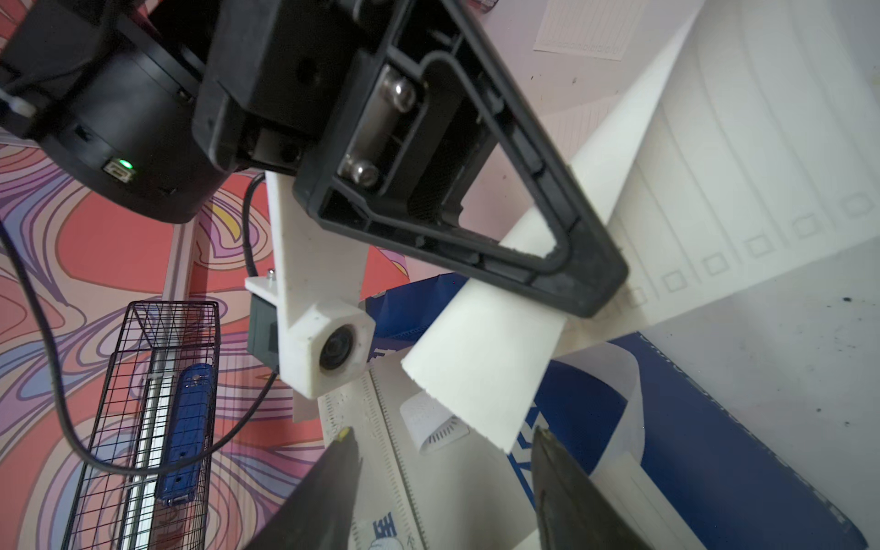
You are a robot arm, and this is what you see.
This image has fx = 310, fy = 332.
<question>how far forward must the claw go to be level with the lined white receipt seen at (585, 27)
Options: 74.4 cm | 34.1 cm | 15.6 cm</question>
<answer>34.1 cm</answer>
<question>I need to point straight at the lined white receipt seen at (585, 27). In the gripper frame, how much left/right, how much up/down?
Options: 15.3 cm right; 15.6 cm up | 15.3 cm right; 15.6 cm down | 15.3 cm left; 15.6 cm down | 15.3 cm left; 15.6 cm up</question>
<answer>15.3 cm right; 15.6 cm up</answer>
